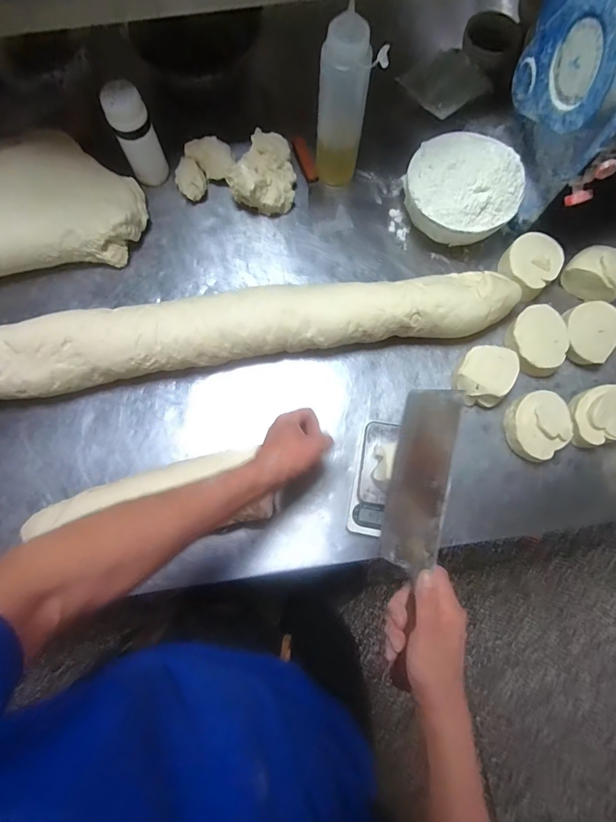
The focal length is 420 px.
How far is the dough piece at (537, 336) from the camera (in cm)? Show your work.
Edges: (537, 304), (537, 377)
Physical size ~ 12.1 cm
Apparent size = 377 - 304 = 73 px
Distance = focal length * physical size / apparent size = 420 * 12.1 / 73 = 69.6 cm
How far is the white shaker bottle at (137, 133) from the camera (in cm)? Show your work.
Edges: (110, 81), (161, 184)
Physical size ~ 19.3 cm
Apparent size = sqrt((161 - 110)**2 + (184 - 81)**2) = 115 px
Distance = focal length * physical size / apparent size = 420 * 19.3 / 115 = 70.5 cm
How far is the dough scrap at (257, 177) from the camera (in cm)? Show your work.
Edges: (260, 129), (260, 214)
Physical size ~ 14.9 cm
Apparent size = 214 - 129 = 85 px
Distance = focal length * physical size / apparent size = 420 * 14.9 / 85 = 73.6 cm
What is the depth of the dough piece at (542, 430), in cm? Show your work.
Edges: (539, 390), (538, 463)
Physical size ~ 11.5 cm
Apparent size = sqrt((539 - 538)**2 + (463 - 390)**2) = 73 px
Distance = focal length * physical size / apparent size = 420 * 11.5 / 73 = 66.2 cm
